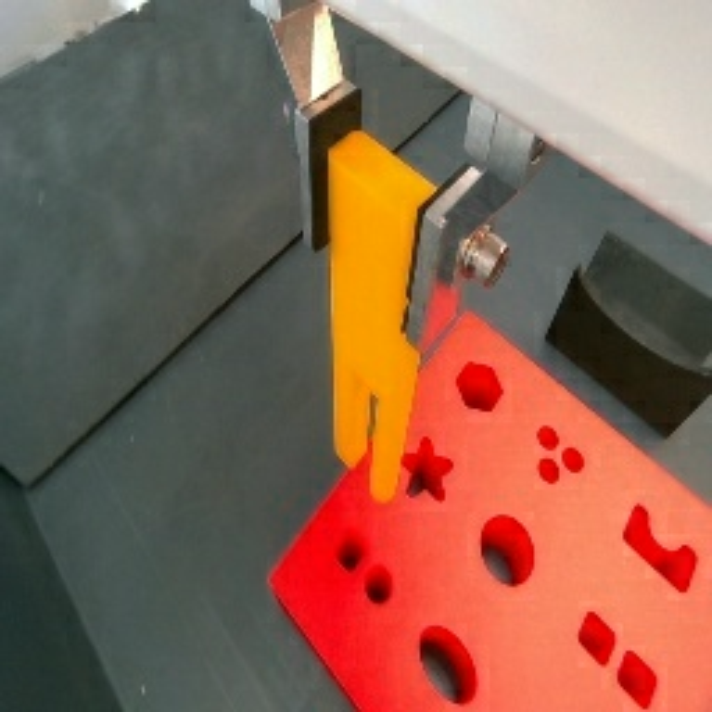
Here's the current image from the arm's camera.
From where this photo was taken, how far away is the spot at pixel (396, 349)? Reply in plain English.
From where the picture was taken, the spot at pixel (396, 349) is about 15.3 centimeters away.
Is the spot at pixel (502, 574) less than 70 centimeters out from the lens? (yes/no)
yes
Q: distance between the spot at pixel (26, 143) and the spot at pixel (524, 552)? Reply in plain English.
The spot at pixel (26, 143) and the spot at pixel (524, 552) are 44.1 centimeters apart.
